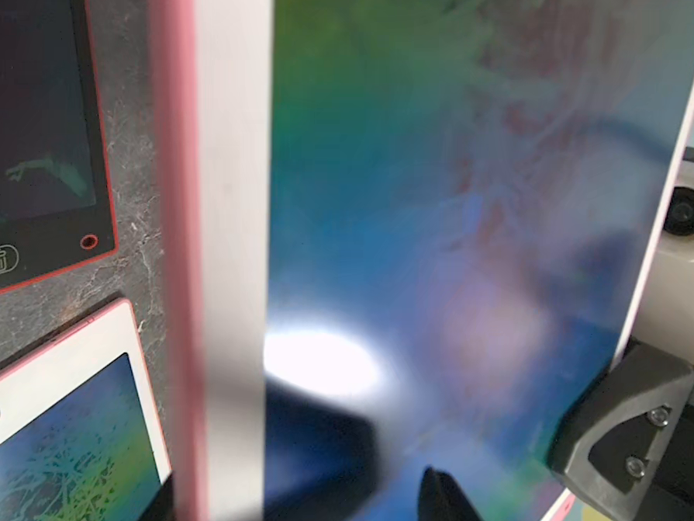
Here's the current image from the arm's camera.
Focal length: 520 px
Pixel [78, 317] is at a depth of 27.9 centimetres.
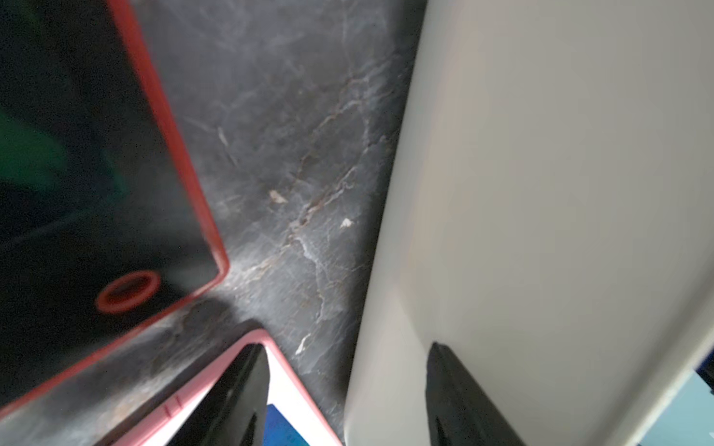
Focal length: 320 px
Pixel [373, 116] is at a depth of 9.9 centimetres.
